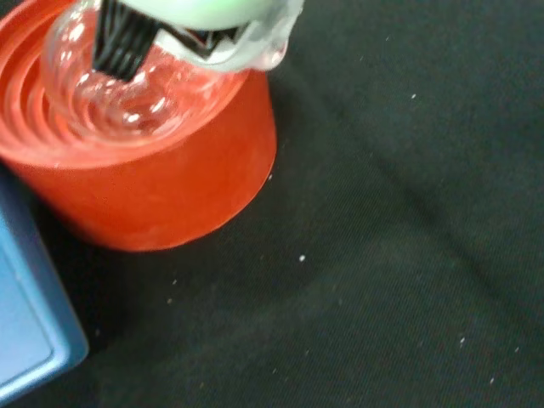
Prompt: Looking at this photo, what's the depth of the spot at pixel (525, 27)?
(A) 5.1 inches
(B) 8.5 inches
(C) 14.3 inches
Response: (B)

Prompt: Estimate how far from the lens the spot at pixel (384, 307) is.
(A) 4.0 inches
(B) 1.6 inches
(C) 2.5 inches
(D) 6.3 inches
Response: (D)

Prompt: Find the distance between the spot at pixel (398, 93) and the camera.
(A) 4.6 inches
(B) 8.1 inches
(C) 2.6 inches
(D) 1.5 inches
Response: (B)

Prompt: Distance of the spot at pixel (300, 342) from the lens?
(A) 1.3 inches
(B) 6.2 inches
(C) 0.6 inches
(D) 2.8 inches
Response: (B)

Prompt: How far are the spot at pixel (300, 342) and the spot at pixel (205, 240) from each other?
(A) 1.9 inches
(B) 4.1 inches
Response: (A)

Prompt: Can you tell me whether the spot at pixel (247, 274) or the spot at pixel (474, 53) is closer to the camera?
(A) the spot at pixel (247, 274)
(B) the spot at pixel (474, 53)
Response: (A)

